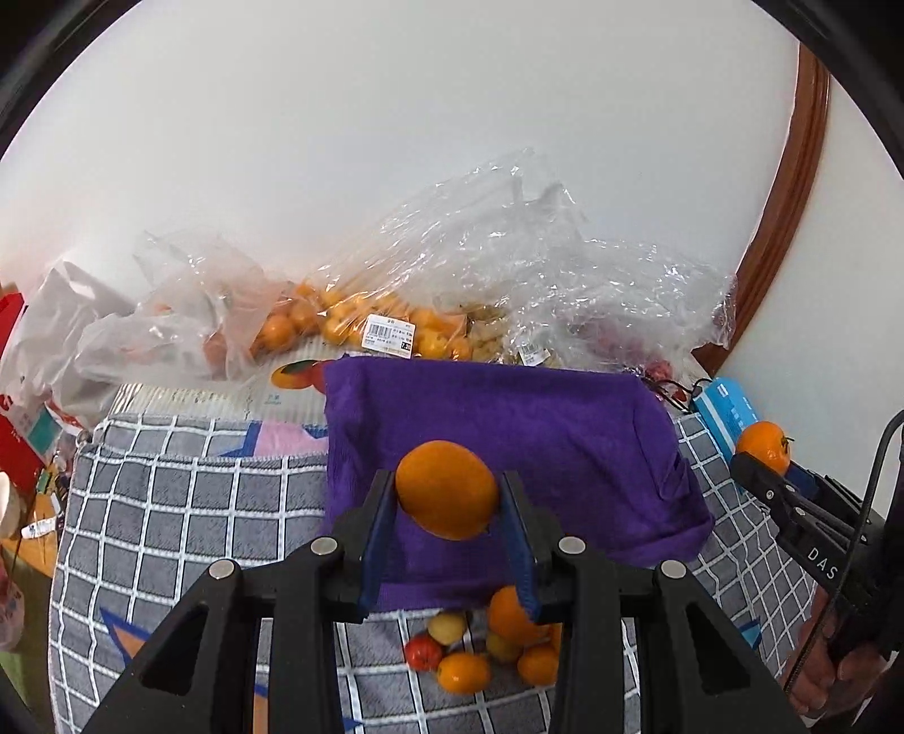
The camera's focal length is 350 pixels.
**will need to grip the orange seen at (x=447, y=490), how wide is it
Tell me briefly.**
Just about 3.6 cm.

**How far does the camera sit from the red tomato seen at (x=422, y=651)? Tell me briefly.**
About 17.0 cm.

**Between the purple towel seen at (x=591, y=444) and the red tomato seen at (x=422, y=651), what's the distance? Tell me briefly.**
About 25.5 cm.

